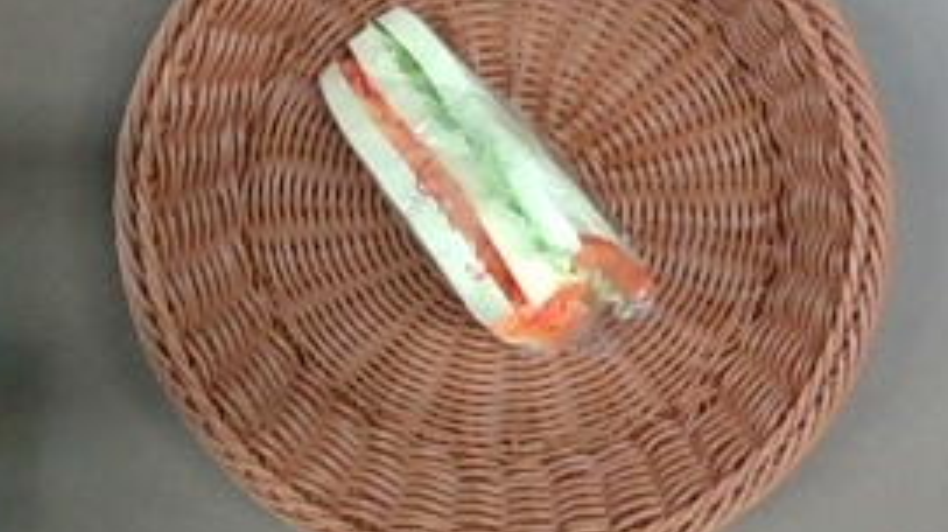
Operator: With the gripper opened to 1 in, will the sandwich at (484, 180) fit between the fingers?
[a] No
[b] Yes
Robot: a
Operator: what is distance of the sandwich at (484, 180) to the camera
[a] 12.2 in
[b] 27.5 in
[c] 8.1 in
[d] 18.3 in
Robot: d
